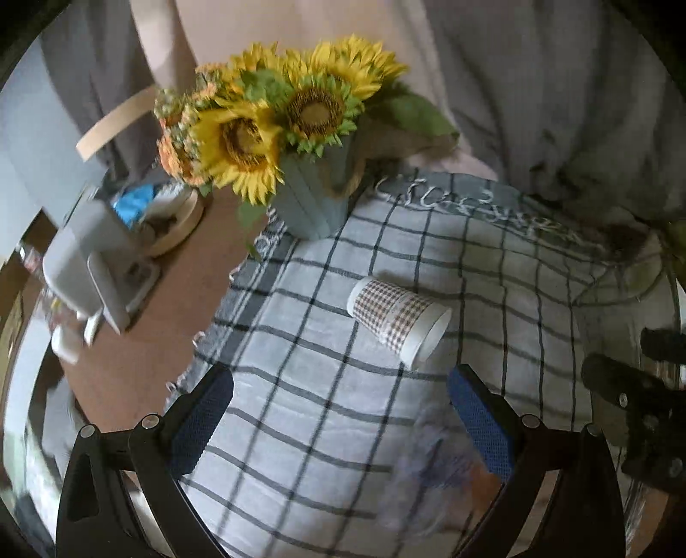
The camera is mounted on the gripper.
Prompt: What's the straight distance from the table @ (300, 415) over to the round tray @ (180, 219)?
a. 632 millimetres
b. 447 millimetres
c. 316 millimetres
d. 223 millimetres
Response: b

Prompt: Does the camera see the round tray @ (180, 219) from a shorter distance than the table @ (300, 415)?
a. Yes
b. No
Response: b

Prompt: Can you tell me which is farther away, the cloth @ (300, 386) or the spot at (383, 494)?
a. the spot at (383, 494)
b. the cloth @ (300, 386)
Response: b

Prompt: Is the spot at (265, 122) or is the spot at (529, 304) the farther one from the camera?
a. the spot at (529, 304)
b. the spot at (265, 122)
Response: a

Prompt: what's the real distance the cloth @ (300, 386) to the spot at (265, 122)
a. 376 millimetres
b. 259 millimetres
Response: b

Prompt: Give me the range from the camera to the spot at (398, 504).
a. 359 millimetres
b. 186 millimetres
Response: b

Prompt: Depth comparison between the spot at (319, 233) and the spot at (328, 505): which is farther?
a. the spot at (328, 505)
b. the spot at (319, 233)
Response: b

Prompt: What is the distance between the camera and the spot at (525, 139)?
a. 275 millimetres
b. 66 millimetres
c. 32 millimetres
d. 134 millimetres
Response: a

